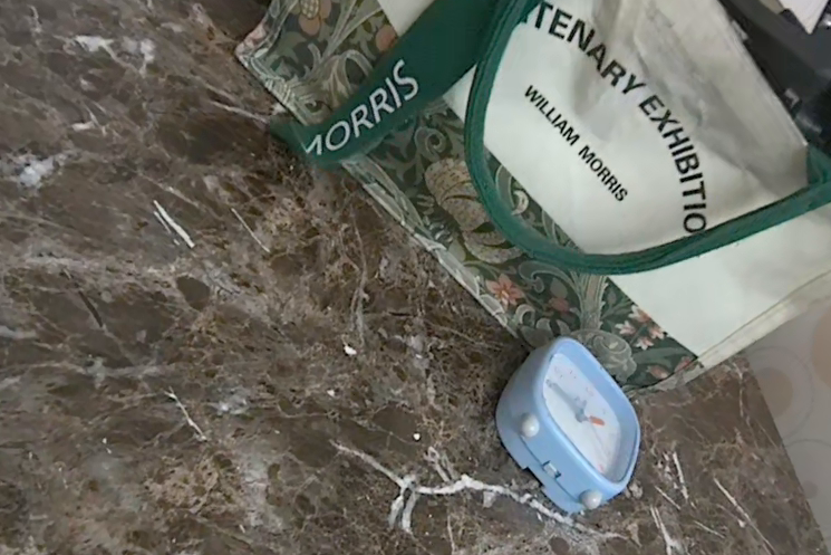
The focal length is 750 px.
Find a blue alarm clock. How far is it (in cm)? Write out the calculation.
Pixel: (564, 418)
Opposite edges: (520, 368), (624, 488)
Apparent size = sqrt((624 - 520)^2 + (488 - 368)^2) = 159 px
Physical size: about 9.6 cm
Depth = focal length * physical size / apparent size = 750 * 9.6 / 159 = 45.3 cm
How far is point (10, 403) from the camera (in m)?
0.273
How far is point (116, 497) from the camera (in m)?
0.284
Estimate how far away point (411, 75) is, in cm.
39.8
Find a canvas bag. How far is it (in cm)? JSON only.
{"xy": [631, 124], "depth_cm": 37.8}
